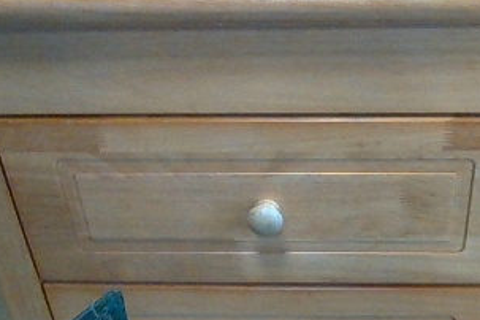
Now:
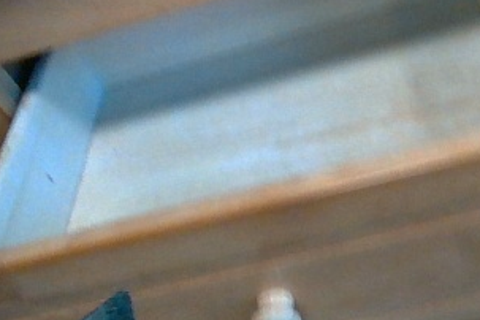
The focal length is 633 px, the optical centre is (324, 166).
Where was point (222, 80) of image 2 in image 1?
hidden
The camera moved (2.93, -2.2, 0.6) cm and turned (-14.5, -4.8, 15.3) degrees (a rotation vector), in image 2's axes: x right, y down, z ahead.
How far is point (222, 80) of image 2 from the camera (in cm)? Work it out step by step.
Match in image 1: hidden, so can't triangulate
Depth ≈ 53.2 cm
